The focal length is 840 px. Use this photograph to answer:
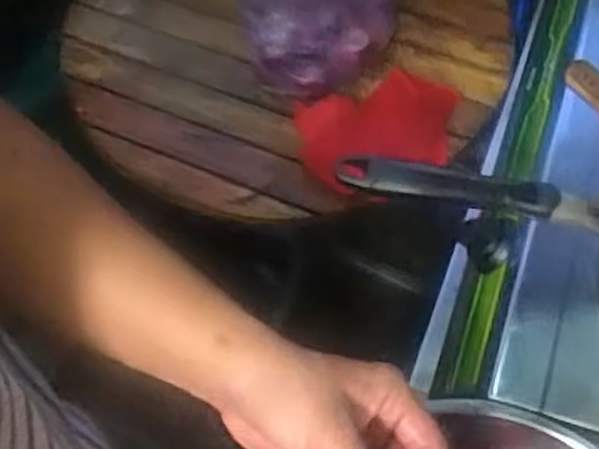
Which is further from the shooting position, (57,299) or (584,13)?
(584,13)

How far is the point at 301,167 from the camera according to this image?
993 millimetres

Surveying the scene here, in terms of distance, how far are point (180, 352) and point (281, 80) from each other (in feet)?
2.08

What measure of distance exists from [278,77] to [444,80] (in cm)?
21.2

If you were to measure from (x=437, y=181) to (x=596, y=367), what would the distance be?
0.631 ft

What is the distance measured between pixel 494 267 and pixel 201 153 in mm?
447

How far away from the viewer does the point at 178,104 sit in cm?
107.1

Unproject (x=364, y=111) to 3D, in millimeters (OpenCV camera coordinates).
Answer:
(79, -138, 1012)

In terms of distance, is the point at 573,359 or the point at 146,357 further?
the point at 573,359

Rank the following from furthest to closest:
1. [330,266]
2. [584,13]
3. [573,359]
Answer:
[330,266] > [584,13] > [573,359]

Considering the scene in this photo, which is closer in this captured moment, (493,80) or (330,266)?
(493,80)

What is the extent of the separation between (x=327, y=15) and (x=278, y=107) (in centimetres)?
13.2

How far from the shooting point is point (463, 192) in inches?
23.59

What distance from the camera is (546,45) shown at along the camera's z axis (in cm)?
86.8

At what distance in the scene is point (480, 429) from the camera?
63.5cm

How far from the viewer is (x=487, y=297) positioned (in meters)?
0.70

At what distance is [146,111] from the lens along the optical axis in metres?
1.07

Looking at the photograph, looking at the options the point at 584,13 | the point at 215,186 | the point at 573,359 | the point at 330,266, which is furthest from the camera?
the point at 330,266

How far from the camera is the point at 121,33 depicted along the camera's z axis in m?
1.16

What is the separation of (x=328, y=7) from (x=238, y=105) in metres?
0.17

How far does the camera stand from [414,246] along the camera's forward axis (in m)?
1.57

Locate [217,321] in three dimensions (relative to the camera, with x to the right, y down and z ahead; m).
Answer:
(-0.044, 0.052, 0.461)

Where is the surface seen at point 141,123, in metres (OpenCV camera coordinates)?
(-0.197, -0.126, 1.066)
